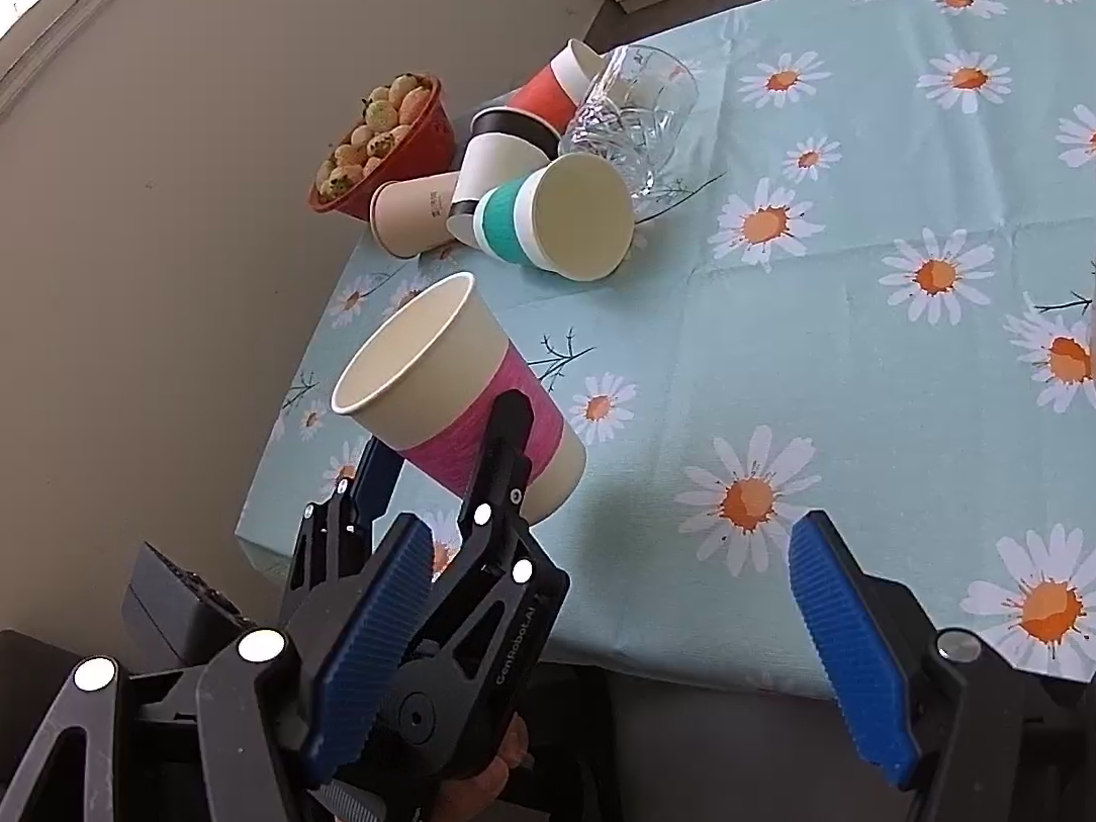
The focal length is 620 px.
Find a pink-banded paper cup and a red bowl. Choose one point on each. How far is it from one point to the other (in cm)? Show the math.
Pink-banded paper cup: pixel (425, 383), depth ≈ 20.8 cm
Red bowl: pixel (425, 151), depth ≈ 55.7 cm
Gap in the image plane ≈ 24.3 cm
Depth gap = 55.7 − 20.8 = 34.9 cm
Distance = √(gap in the image plane² + depth gap²) = √(24.3² + 34.9²) = 42.5 cm
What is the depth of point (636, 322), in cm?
34.9
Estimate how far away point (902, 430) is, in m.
0.23
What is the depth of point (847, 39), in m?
0.38
